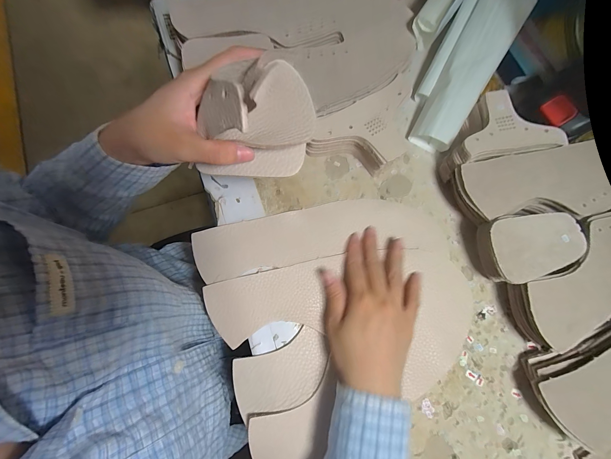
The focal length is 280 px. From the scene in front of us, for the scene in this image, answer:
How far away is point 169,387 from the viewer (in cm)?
21.6

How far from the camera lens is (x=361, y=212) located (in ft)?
1.090

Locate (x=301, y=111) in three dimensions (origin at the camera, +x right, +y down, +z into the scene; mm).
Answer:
(-3, -88, 207)

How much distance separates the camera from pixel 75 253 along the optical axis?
7.23 inches

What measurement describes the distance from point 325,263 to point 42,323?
231 millimetres

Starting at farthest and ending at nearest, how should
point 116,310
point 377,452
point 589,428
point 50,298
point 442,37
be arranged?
point 442,37, point 589,428, point 377,452, point 116,310, point 50,298

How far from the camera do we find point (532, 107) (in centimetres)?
33.7

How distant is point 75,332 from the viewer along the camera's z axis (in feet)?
0.557

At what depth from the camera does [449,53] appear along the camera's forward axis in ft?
1.152

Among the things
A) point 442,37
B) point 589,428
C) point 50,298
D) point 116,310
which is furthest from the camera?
point 442,37

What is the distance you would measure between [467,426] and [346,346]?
0.164 m

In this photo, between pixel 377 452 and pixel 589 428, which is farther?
pixel 589 428

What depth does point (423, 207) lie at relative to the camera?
340 mm

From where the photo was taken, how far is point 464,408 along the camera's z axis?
288 mm

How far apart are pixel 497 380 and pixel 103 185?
1.437ft

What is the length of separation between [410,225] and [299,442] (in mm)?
254

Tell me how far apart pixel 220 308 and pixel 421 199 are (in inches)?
10.63

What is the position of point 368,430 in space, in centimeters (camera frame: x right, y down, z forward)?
(4.9, 15.7, 21.9)

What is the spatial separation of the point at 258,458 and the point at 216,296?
160 millimetres

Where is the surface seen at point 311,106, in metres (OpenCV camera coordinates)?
(0.004, -0.091, 0.206)

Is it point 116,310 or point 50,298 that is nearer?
point 50,298

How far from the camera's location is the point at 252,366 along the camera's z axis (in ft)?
0.939

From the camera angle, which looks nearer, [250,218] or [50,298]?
[50,298]
